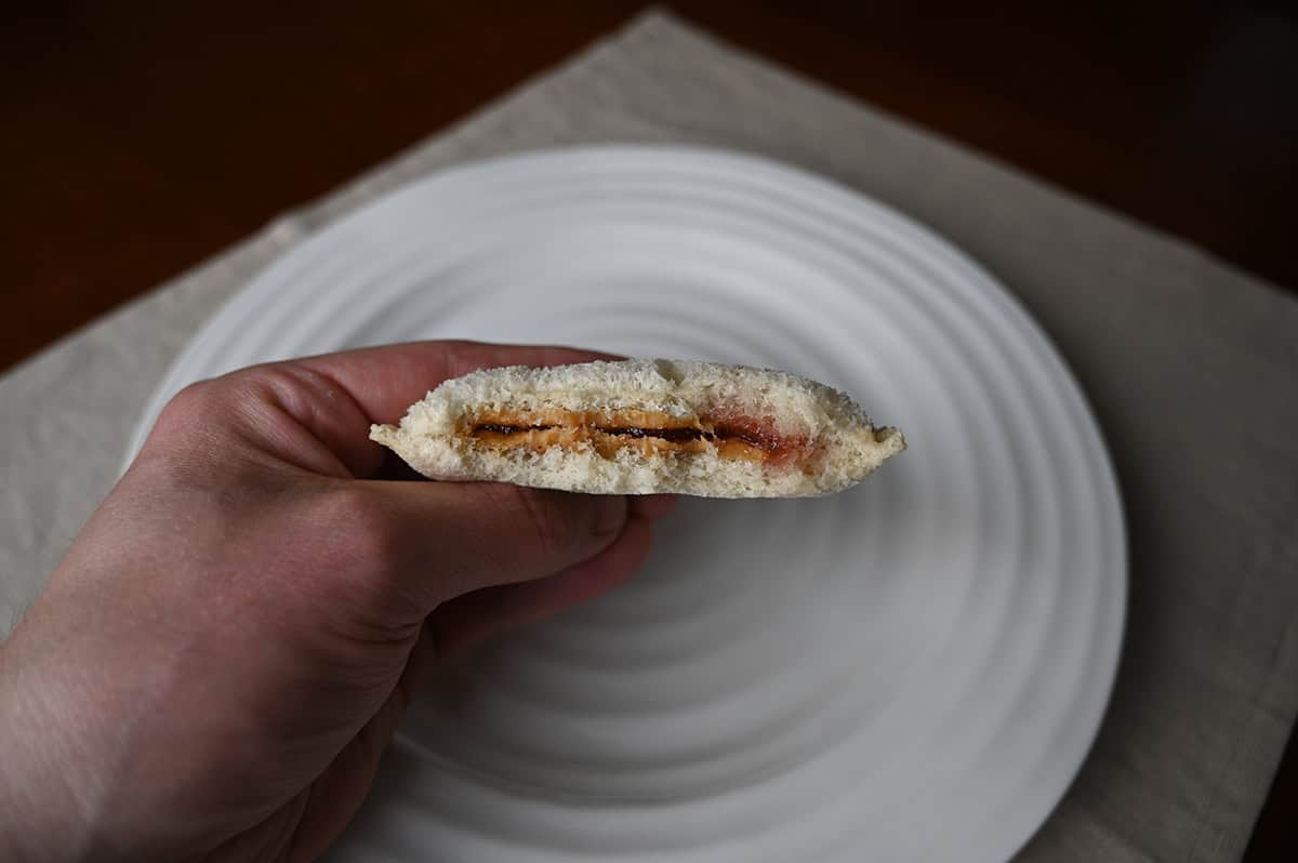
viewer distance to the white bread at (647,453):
7.8 inches.
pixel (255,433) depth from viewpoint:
8.0 inches.
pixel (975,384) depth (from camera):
10.5 inches.
